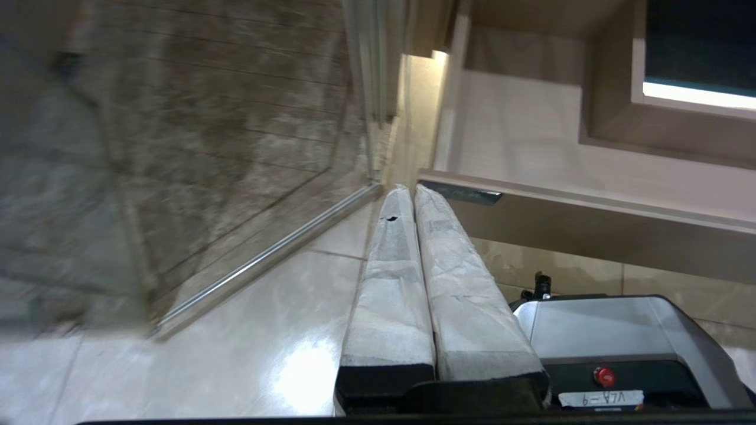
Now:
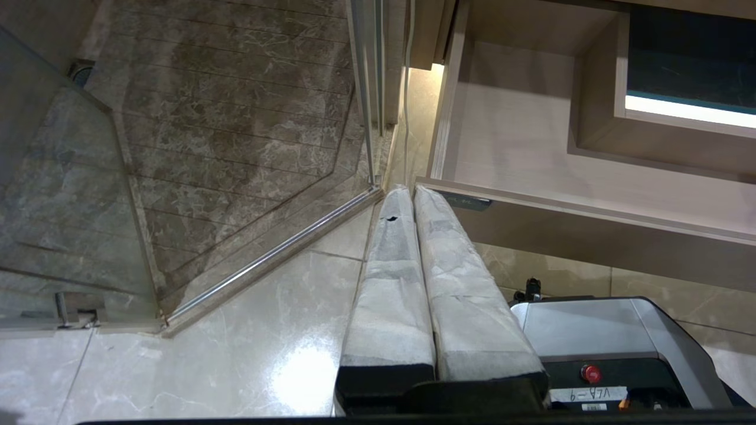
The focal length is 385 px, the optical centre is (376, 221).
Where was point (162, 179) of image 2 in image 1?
[152, 177]
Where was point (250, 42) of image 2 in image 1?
[243, 33]
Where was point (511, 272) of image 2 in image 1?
[518, 270]
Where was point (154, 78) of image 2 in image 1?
[144, 71]
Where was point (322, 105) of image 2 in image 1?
[318, 97]
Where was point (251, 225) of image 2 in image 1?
[246, 223]
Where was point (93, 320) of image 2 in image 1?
[78, 325]
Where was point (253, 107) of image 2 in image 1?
[247, 100]
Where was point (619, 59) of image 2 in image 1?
[635, 40]
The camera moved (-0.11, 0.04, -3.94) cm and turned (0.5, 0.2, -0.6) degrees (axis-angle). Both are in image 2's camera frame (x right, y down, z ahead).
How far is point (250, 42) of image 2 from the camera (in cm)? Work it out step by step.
In image 1: (243, 33)
Lens distortion: small
Corrected for the turn = (243, 33) rotated by (-0.5, -0.2, 0.6) degrees = (244, 36)
Disparity in x = 244 − 250 = -6 px, too small to triangulate
Depth ≈ 105.9 cm
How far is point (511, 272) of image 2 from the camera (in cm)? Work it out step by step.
In image 1: (518, 270)
Lens distortion: small
Corrected for the turn = (518, 270) rotated by (-0.5, -0.2, 0.6) degrees = (516, 275)
Disparity in x = 516 − 511 = 5 px, too small to triangulate
Depth ≈ 91.3 cm
